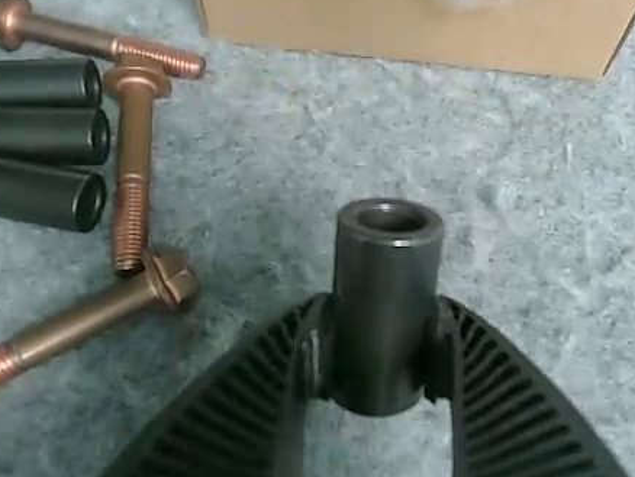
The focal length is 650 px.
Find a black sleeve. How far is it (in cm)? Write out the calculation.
Position in the image: (389, 277)
Endpoints: (374, 415), (393, 197)
Size in the image = √((393 − 374)² + (415 − 197)²) = 219 px
Physical size ≈ 4.2 cm
Depth = focal length × physical size ÷ size in the image = 650 × 4.2 ÷ 219 = 12.5 cm
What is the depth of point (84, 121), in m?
0.201
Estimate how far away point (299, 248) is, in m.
0.202
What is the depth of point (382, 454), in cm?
17.3
